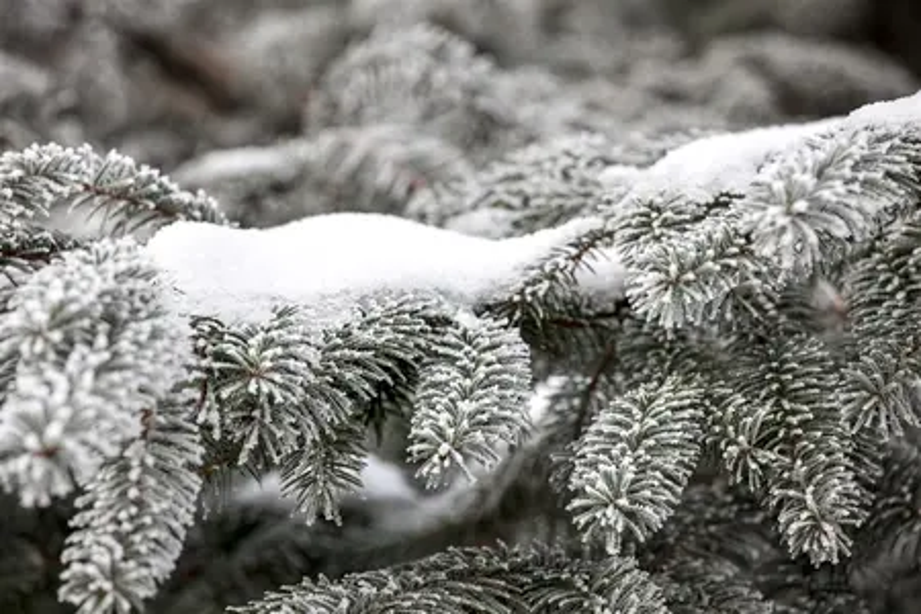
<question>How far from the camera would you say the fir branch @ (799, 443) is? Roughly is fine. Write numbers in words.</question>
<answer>twenty-nine inches</answer>
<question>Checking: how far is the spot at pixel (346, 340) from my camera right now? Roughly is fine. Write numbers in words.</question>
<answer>twenty-nine inches</answer>
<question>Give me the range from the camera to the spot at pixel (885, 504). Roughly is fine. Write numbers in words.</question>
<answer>thirty-three inches</answer>
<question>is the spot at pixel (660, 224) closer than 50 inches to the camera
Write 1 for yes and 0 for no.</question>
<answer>1</answer>
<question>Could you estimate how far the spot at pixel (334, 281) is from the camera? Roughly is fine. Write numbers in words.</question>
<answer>thirty-one inches</answer>
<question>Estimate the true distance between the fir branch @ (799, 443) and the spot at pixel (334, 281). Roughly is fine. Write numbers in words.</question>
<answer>eleven inches</answer>
